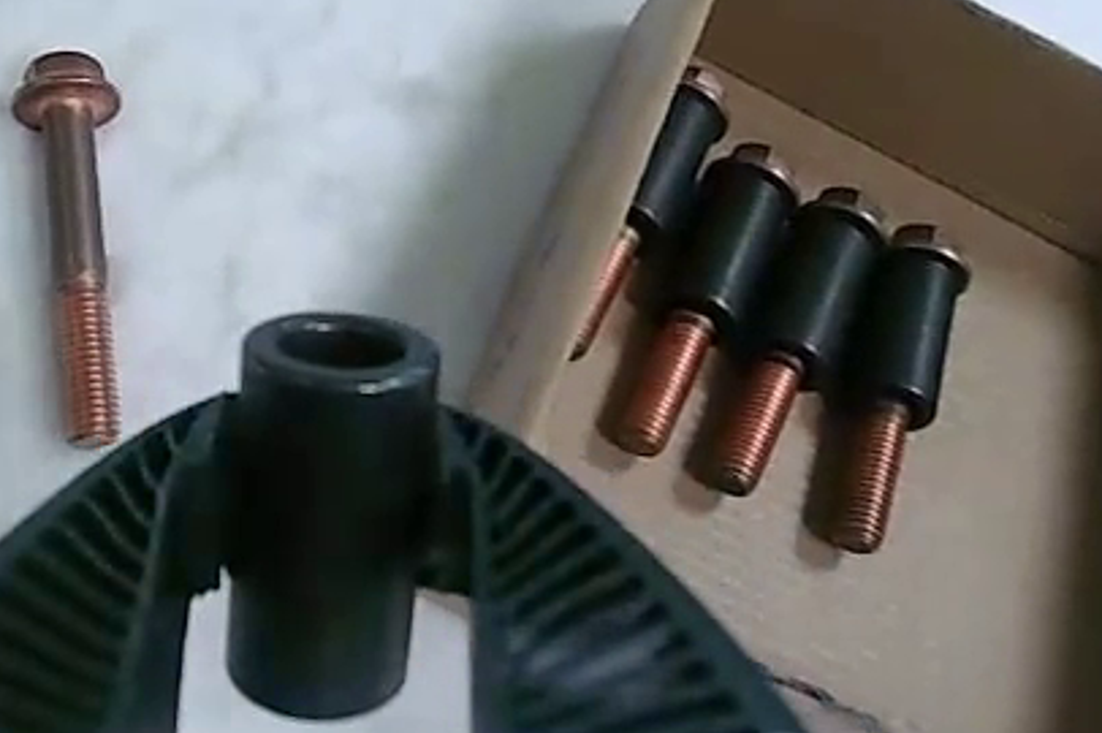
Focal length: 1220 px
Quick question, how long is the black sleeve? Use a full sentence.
The estimate for the length of the black sleeve is 0.042m.

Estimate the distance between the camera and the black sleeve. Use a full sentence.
From where the picture was taken, the black sleeve is about 0.121m away.

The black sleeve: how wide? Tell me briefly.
The estimated width of the black sleeve is 0.020m.

